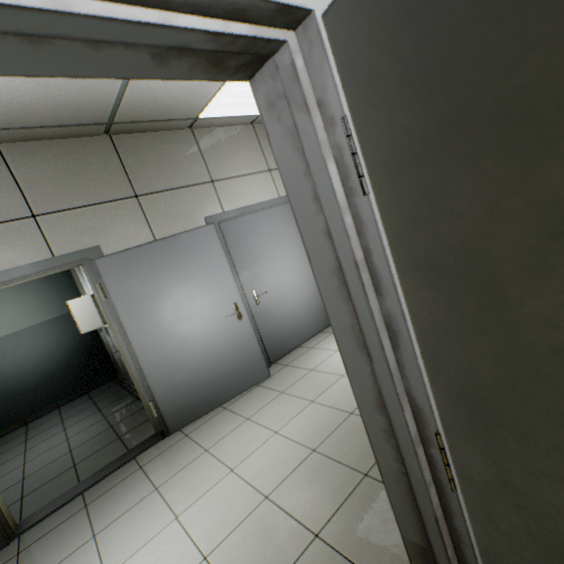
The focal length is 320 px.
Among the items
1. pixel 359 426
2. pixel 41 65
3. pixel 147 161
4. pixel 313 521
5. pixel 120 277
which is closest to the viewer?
pixel 41 65

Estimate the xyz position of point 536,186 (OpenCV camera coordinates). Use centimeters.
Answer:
(37, -14, 47)

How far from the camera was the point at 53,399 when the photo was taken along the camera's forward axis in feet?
19.4

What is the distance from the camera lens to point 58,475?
3.49m

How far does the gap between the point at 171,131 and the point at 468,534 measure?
435 centimetres

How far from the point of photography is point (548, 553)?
0.69 meters

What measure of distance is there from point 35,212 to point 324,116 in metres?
3.33

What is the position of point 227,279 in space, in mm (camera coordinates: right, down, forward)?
(-652, -25, 3829)

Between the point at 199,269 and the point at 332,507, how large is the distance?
2606mm

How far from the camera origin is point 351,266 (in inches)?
30.8

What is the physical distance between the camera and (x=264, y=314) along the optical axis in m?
4.47

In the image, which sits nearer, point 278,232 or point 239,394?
point 239,394

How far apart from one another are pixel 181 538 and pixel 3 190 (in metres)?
3.23

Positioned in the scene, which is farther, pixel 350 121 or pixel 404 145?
pixel 350 121

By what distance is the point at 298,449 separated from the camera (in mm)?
2608

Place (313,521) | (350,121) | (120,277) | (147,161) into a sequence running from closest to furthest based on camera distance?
(350,121) < (313,521) < (120,277) < (147,161)

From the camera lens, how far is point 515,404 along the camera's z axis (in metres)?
0.62

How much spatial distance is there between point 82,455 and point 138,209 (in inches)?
117

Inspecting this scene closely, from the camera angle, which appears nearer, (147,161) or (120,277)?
(120,277)

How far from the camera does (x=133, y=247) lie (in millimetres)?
3344

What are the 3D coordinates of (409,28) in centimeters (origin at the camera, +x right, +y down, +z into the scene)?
(21, -42, 54)

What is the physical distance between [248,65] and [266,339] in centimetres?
391

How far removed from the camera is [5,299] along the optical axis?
18.4 feet
